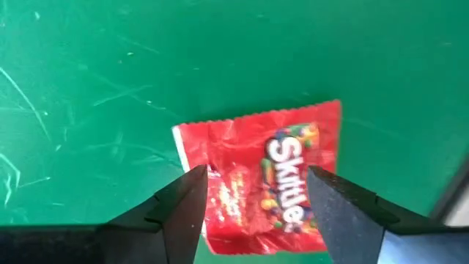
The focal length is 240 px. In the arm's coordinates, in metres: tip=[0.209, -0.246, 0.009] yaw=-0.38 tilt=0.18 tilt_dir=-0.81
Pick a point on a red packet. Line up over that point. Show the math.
Red packet: pixel (267, 180)
Spot straight below the gripper: (257, 173)
Offset right in the image ~ 0.005 m
Offset up in the image ~ -0.004 m
Image right, in the arm's axes = (cos(yaw), sin(yaw)) = (cos(-0.38), sin(-0.38)) = (0.929, -0.371)
Image up, in the arm's axes = (-sin(yaw), cos(yaw)) = (0.371, 0.929)
Move = offset right * image right + offset up * image up = 0.005 * (0.929, -0.371) + (-0.004) * (0.371, 0.929) = (0.003, -0.006) m
Target = tip + move = (0.209, -0.246) + (0.003, -0.006) = (0.212, -0.252) m
Distance to move = sqrt(0.003**2 + (-0.006)**2) = 0.007 m
Lined up before moving (within 0.02 m)? 0.007 < 0.02, so yes
